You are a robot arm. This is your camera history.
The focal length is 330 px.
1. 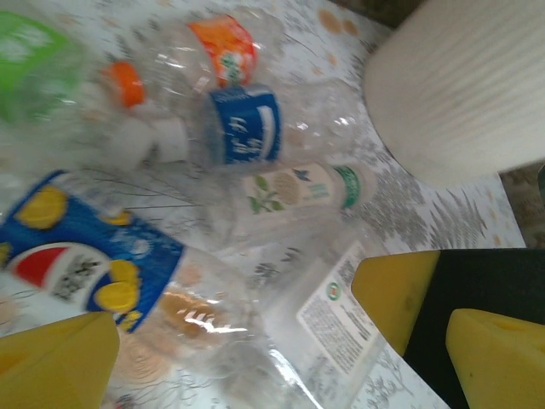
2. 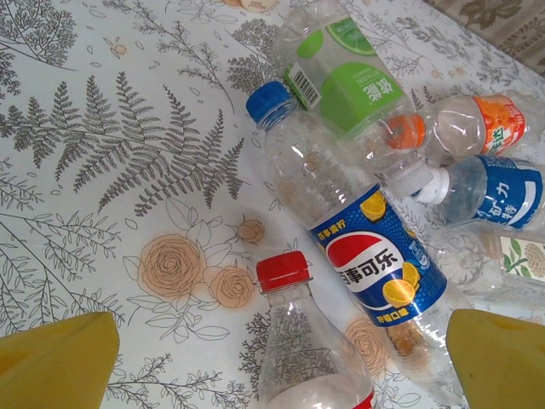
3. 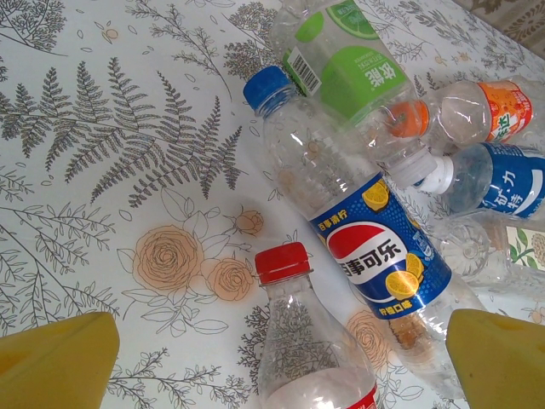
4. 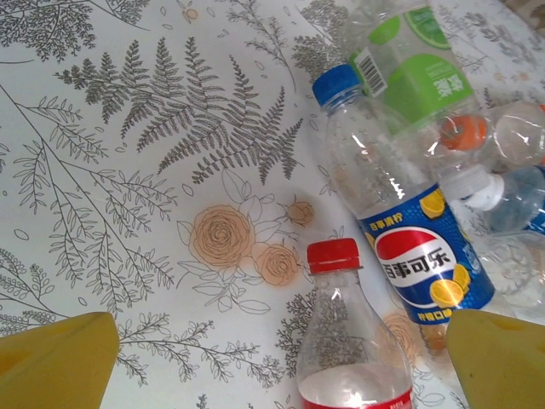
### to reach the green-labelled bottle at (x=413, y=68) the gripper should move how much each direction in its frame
Right: 92 mm, up: 57 mm and forward: 174 mm

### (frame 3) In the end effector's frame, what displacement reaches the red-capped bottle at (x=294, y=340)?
Right: 8 mm, down: 65 mm and forward: 54 mm

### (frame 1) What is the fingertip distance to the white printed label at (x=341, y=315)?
152 mm

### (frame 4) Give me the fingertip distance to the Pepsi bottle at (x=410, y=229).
130 mm

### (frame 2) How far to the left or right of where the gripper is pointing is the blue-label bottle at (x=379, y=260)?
Right: 59 mm

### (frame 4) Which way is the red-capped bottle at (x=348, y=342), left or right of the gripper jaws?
Right

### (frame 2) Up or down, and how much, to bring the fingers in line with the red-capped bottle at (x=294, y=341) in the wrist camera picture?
Down: 71 mm

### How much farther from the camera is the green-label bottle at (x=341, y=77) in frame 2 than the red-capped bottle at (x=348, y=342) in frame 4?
59 mm

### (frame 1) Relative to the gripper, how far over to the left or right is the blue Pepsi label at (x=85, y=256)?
Left: 90 mm

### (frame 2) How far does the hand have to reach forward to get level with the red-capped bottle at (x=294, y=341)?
59 mm

